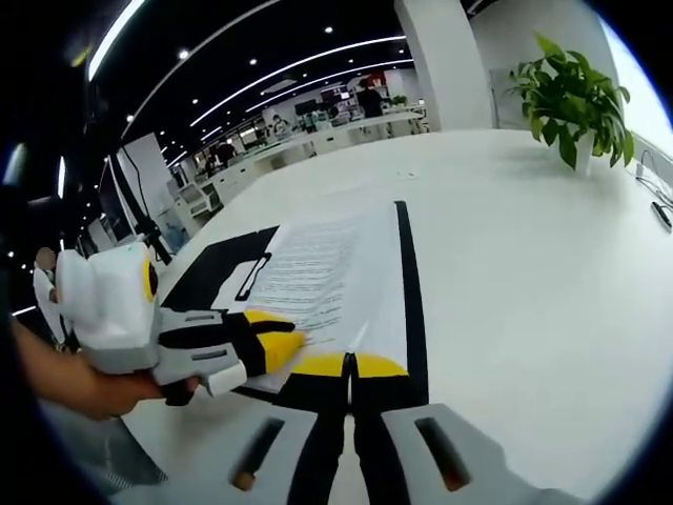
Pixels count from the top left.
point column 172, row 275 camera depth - 45 cm.
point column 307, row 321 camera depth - 20 cm.
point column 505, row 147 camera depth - 50 cm.
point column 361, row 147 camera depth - 88 cm.
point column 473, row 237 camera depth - 24 cm.
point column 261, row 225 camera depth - 47 cm.
